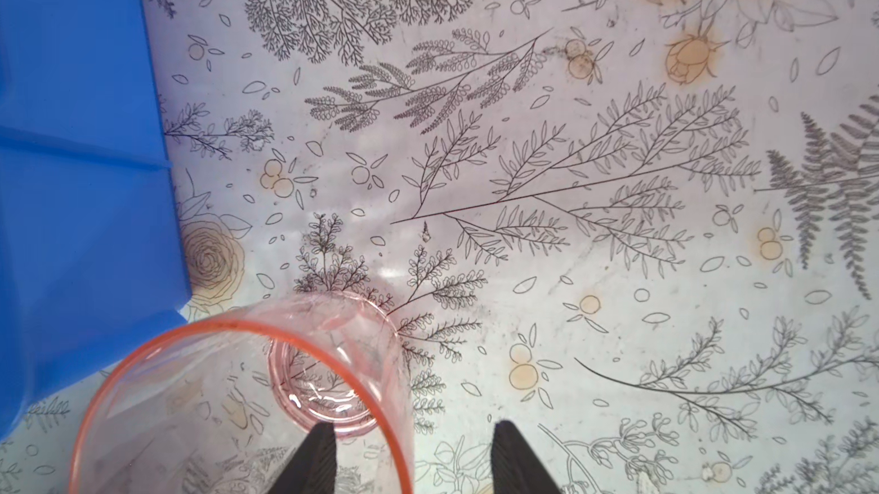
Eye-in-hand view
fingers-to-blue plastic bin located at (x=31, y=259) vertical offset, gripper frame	up 3.5 centimetres
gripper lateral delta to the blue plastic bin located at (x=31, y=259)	left 10.1 centimetres
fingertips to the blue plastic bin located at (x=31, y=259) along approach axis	2.7 centimetres
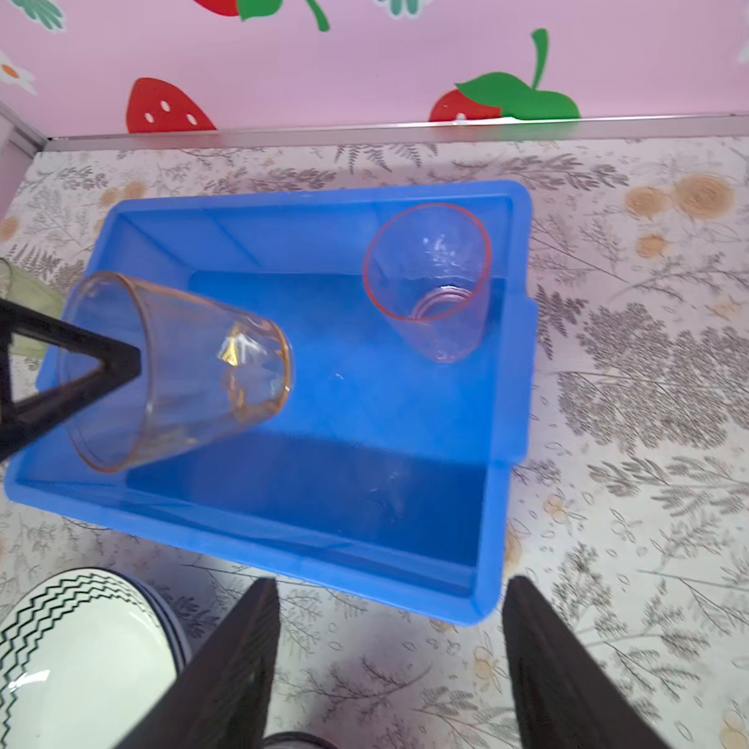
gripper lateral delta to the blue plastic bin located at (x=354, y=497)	left 2.5 centimetres
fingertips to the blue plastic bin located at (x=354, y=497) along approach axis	19.0 centimetres
